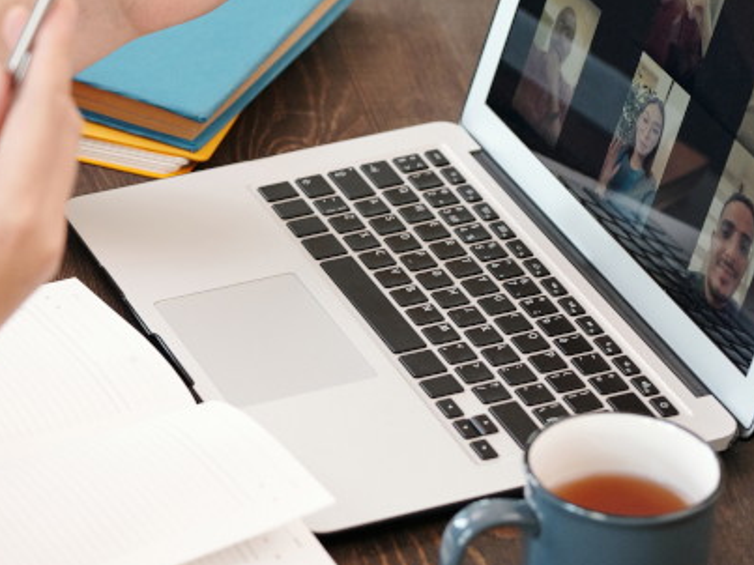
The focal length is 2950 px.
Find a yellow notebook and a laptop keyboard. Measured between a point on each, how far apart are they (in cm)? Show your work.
Yellow notebook: at (126, 141), depth ≈ 151.6 cm
Laptop keyboard: at (461, 300), depth ≈ 139.2 cm
Gap in the image plane ≈ 18.3 cm
Depth gap = 151.6 − 139.2 = 12.4 cm
Straight-line distance = √(gap in the image plane² + depth gap²) = √(18.3² + 12.4²) = 22.1 cm
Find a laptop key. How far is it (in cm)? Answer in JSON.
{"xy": [373, 305], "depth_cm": 139.0}
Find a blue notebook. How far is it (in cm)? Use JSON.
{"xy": [219, 53], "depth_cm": 155.6}
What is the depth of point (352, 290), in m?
1.402
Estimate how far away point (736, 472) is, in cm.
130.5
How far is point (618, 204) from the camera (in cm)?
139.8
